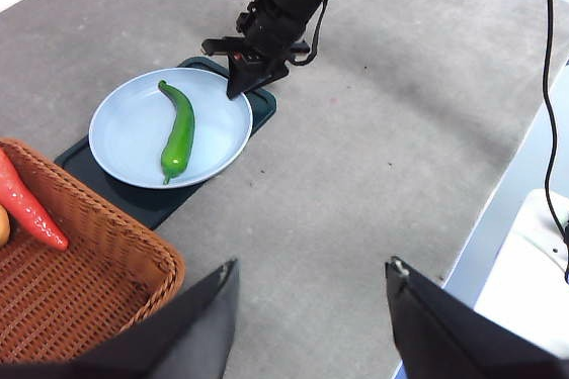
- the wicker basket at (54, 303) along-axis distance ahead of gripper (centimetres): 28.4
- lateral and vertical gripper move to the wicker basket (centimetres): 26.1 left; 20.6 down
